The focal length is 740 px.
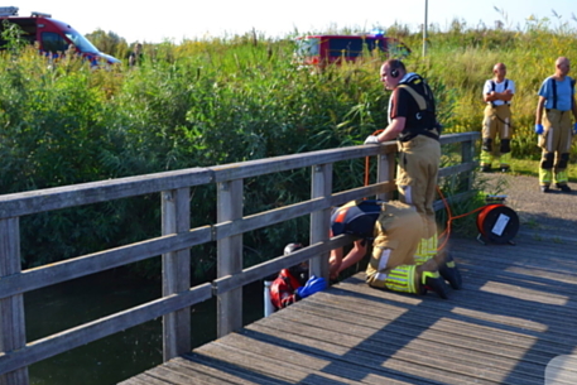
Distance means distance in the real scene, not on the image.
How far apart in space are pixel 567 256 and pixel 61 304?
6.28m

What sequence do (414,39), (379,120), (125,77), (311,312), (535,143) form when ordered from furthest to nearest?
(414,39) → (535,143) → (125,77) → (379,120) → (311,312)

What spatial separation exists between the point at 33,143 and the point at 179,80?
2.13 metres

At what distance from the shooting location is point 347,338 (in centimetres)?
505

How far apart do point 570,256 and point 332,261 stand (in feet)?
8.75

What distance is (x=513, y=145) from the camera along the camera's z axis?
15663 millimetres

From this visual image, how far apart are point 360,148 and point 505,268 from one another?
1951mm

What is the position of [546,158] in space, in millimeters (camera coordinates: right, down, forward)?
(4227, -559, 12002)

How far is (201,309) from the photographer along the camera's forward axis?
9.38 meters

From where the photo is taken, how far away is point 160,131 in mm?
9742

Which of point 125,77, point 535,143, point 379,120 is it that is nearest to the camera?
point 379,120

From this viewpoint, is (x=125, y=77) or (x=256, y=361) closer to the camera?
(x=256, y=361)

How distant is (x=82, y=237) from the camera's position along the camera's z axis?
9.98 m

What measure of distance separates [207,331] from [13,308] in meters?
5.20

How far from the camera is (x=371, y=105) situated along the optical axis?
9092 mm

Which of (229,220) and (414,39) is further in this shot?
(414,39)

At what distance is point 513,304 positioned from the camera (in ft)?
19.4

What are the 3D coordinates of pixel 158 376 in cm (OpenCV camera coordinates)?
(-78, 110, 439)

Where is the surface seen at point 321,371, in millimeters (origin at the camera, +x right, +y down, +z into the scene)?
(201, 1097, 4481)

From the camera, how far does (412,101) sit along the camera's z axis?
249 inches

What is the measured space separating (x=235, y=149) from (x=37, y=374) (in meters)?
3.45

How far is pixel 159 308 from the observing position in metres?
4.48

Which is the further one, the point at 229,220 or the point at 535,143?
the point at 535,143
